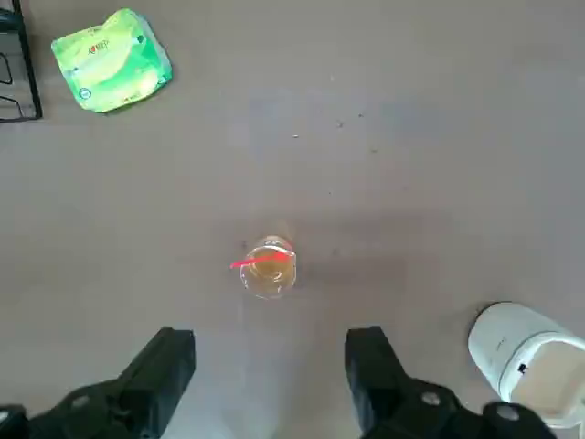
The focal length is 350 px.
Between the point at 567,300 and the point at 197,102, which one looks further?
the point at 567,300

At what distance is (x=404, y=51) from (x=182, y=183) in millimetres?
396

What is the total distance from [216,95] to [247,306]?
0.348 metres

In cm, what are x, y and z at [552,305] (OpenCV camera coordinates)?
(43.4, 13.8, 59.1)

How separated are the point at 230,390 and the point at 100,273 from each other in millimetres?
310

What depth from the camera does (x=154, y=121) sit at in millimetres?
551

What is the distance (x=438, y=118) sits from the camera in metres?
0.539

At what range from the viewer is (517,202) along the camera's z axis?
0.560m

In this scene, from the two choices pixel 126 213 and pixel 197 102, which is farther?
pixel 126 213

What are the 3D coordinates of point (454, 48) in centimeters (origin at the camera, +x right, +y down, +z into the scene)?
(23.6, -25.9, 52.0)

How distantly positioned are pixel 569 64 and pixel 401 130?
0.851 feet

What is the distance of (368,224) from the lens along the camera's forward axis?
0.573m

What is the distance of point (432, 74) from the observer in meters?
0.528

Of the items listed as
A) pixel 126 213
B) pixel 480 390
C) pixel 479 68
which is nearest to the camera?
pixel 479 68

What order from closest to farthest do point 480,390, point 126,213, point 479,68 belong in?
point 479,68 → point 126,213 → point 480,390

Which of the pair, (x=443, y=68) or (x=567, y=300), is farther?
(x=567, y=300)

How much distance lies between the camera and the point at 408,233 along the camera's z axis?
0.574 meters

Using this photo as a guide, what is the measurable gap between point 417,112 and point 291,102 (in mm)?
193

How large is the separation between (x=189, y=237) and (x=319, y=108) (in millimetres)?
294

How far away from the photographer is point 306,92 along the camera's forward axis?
53.7 centimetres

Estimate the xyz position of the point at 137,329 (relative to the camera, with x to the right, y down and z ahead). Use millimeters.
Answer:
(-278, 188, 620)

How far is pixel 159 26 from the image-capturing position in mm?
525

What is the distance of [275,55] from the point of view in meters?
0.528
